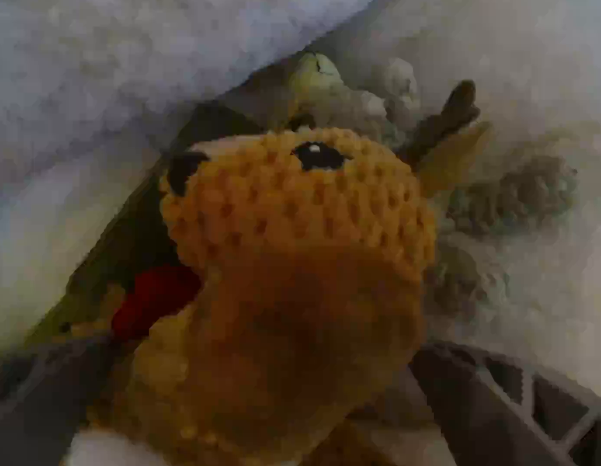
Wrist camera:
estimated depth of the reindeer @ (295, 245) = 86 mm
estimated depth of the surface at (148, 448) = 95 mm
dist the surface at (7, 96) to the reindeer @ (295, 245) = 78 mm
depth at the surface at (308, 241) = 86 mm
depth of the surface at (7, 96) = 89 mm
